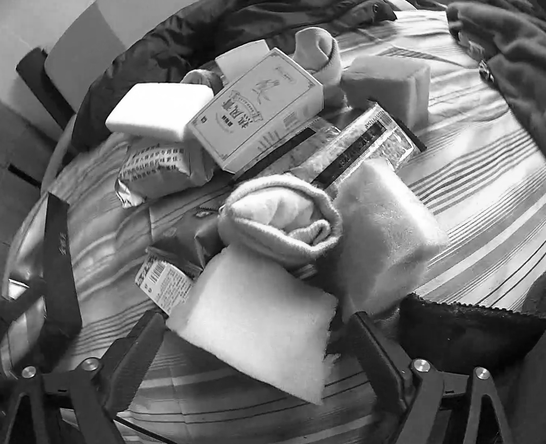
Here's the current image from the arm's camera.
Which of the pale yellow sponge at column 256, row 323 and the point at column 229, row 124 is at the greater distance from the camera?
the point at column 229, row 124

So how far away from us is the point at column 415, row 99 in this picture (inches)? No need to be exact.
6 inches

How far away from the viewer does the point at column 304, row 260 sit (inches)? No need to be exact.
4 inches

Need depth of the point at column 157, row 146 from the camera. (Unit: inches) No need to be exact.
7 inches

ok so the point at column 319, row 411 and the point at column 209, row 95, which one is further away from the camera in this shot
the point at column 209, row 95

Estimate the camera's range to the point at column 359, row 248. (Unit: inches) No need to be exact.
4 inches

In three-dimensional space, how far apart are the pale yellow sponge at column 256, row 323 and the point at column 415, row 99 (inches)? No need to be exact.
8 inches

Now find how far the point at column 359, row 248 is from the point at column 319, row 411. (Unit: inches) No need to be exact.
4 inches

